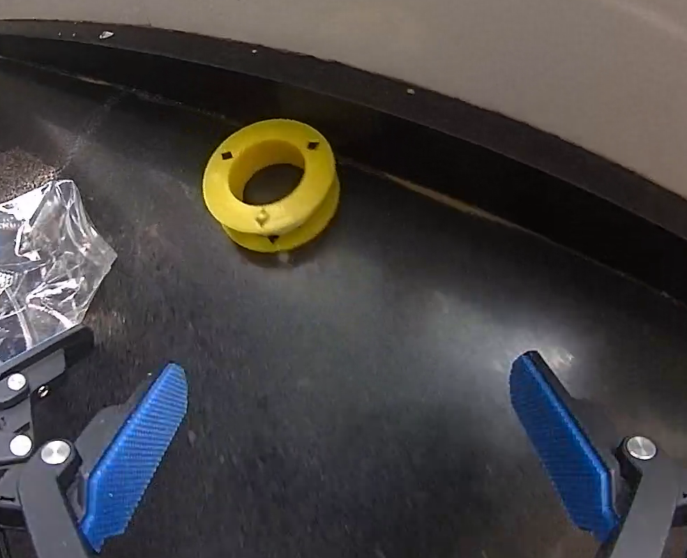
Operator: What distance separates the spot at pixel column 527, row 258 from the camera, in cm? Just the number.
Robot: 16.6
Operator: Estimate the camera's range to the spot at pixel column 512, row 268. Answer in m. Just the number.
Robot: 0.165
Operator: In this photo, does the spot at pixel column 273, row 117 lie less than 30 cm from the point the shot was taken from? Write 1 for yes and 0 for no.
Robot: 1
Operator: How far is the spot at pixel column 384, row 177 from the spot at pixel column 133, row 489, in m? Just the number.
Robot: 0.155
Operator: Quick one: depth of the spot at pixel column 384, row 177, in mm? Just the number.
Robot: 185
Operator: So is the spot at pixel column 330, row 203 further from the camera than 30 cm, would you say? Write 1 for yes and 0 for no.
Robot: 0
